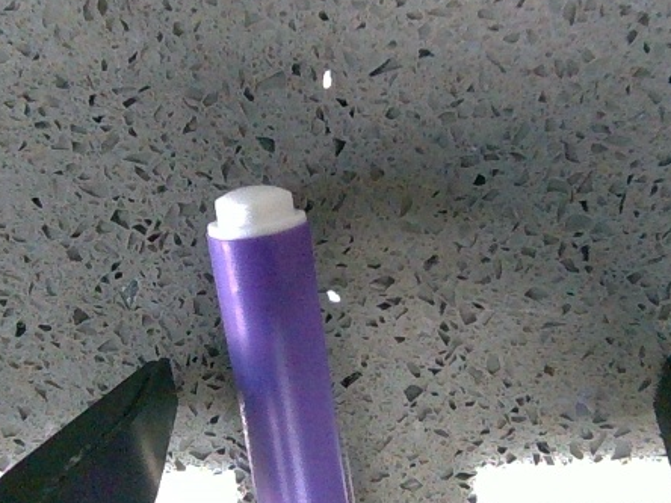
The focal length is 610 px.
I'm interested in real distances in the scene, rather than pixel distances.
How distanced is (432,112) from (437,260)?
2.3 cm

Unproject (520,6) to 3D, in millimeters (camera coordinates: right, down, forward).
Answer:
(28, -37, 90)

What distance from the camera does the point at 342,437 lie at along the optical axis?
10.4 centimetres

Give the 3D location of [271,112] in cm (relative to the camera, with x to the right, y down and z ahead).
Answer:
(-1.0, -2.2, 9.4)

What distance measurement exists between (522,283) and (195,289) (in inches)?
2.11

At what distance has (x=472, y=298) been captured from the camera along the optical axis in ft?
0.323

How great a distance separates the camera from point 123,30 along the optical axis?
0.093 m

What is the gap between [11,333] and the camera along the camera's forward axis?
0.335 feet

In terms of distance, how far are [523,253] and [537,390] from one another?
2.4 cm

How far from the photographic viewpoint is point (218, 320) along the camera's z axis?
101 millimetres

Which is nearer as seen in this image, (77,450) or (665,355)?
(77,450)

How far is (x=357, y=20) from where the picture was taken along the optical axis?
3.58 inches

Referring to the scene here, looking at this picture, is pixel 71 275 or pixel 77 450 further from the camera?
pixel 71 275

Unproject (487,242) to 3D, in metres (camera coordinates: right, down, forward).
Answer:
(0.025, -0.001, 0.097)

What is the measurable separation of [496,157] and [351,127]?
0.076ft

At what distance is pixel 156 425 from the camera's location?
9.5 centimetres

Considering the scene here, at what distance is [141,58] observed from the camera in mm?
93

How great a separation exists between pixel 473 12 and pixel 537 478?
3.08 inches

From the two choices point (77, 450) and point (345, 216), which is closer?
point (77, 450)

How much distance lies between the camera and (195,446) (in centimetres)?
10.5

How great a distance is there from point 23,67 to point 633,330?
0.107 metres
